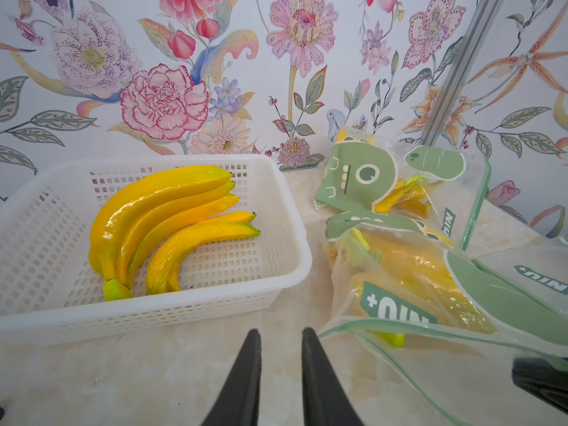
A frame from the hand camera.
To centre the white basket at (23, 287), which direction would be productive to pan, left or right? Left
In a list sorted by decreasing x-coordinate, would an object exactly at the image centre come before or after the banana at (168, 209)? Before
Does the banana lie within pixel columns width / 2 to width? No
